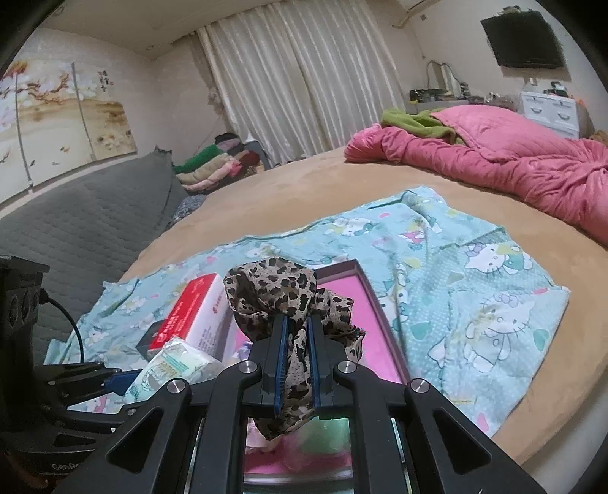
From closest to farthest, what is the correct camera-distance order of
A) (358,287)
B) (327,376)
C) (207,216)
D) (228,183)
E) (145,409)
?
(145,409) < (327,376) < (358,287) < (207,216) < (228,183)

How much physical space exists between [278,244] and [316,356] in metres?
0.506

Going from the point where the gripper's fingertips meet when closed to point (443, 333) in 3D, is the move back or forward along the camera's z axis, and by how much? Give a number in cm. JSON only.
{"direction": "forward", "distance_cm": 9.9}

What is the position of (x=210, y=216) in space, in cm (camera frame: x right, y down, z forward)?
(-43.6, -21.2, 107.9)

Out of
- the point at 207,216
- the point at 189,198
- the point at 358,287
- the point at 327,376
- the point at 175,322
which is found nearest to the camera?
the point at 327,376

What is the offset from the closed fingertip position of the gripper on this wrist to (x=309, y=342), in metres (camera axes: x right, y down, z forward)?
(0.003, -0.001, -0.032)

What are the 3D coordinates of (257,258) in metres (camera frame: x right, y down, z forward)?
(-0.104, -0.004, 0.564)

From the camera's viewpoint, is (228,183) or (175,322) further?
(228,183)

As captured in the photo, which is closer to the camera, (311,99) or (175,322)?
(175,322)

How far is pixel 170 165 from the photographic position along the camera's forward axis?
1655mm

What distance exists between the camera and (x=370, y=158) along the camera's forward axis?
967 millimetres

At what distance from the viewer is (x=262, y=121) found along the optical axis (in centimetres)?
239.4

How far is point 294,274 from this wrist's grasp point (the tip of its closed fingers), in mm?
29

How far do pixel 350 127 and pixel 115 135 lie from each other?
2526 mm

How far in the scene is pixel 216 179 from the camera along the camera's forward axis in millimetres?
1797

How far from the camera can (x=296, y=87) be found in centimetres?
221.4

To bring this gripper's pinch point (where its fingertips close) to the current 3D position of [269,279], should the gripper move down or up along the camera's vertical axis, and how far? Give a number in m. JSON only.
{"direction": "up", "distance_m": 0.026}

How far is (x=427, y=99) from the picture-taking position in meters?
2.128

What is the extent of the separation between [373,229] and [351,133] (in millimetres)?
2598

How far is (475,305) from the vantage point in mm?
232

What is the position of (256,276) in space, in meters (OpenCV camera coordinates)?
(-0.024, 0.009, 0.126)

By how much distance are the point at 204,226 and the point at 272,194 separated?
0.338m

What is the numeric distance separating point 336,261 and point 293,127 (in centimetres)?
257.5

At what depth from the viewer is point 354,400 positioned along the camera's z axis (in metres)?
0.062

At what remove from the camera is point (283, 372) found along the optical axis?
3.14 inches

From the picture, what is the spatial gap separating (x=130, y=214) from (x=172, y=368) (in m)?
1.326
